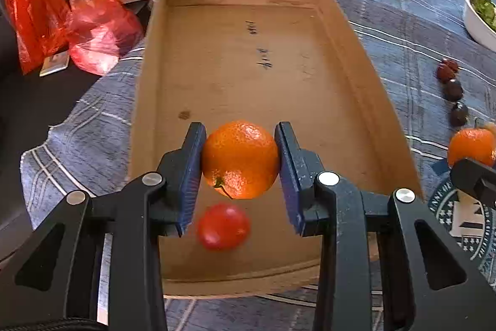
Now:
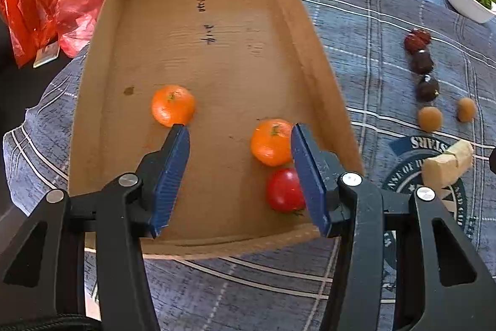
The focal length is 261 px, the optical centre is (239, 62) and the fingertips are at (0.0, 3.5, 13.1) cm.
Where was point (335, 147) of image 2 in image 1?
[392, 170]
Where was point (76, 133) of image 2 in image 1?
[133, 161]
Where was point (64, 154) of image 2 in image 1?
[111, 185]
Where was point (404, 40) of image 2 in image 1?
[436, 69]
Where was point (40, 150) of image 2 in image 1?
[79, 178]
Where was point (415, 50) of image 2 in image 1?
[447, 79]
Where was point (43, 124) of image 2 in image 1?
[80, 148]
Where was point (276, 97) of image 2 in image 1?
[333, 123]
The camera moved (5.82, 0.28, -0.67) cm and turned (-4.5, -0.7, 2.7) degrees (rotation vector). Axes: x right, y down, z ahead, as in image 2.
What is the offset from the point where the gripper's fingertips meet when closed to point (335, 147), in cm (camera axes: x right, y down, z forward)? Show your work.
In image 1: (392, 170)
Lens distortion: too large to triangulate
Depth by eye ≈ 19.2 cm
Right of the camera ≈ 7.7 cm
Down from the camera ≈ 6.8 cm
Offset = (right, down, depth) - fingertips = (7.7, 6.8, 19.2) - (0.0, 3.5, 13.1) = (7.7, 3.3, 6.1) cm
Would closing now pinch that exact spot? no
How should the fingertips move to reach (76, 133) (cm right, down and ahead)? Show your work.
In image 1: (133, 161)
Lens distortion: too large to triangulate
Depth by eye ≈ 16.4 cm
Right of the camera ≈ -12.3 cm
Down from the camera ≈ 5.4 cm
Offset = (right, down, depth) - fingertips = (-12.3, 5.4, 16.4) - (0.0, 3.5, 13.1) = (-12.3, 1.9, 3.3) cm
Would closing now pinch that exact spot? no
